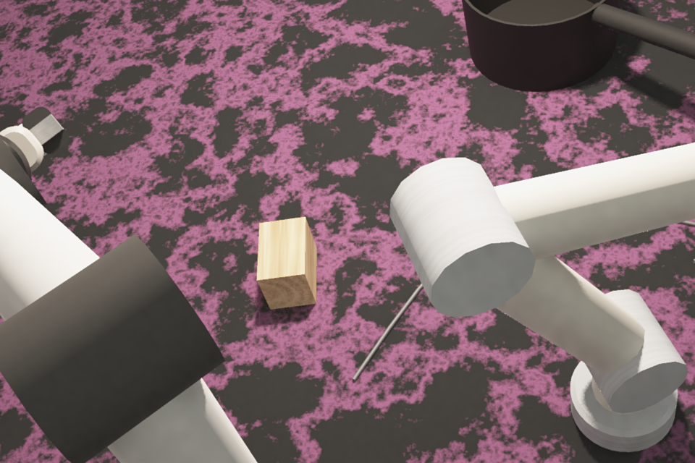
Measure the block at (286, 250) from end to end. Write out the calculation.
True size ≈ 8.5 cm
Edge pixels: (286, 219), (286, 307)
Size in the image = 307 - 219 = 88 px
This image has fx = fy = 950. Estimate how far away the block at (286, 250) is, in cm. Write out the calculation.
Depth = focal length * true size / size in the image = 950 * 8.5 / 88 = 91.8 cm
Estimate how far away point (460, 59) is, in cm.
109.2
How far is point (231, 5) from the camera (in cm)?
124.0
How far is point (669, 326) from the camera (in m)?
0.833
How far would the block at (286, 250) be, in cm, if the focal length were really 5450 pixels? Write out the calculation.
Depth = focal length * true size / size in the image = 5450 * 8.5 / 88 = 526.4 cm
